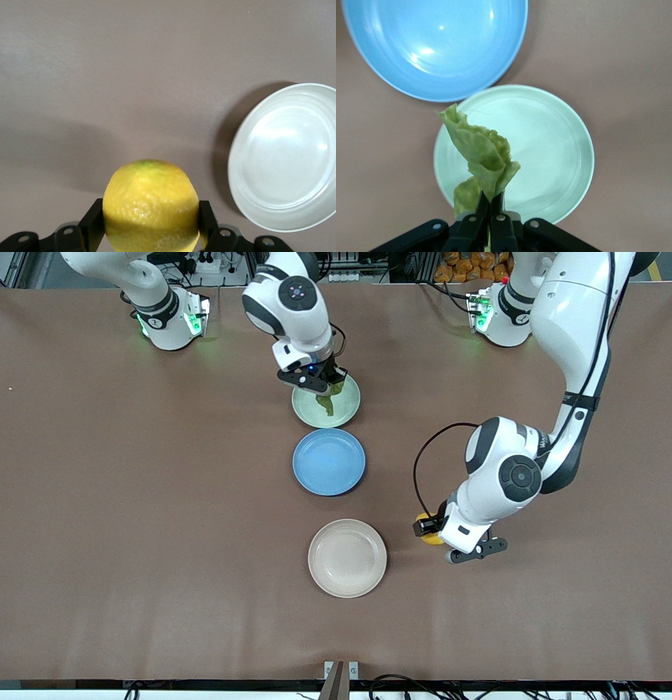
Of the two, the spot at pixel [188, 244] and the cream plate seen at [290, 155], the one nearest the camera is the spot at pixel [188, 244].
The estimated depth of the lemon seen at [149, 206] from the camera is 0.127 m.
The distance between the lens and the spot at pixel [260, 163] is 0.292 m.
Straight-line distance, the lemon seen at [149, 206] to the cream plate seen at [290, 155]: 0.247 m.
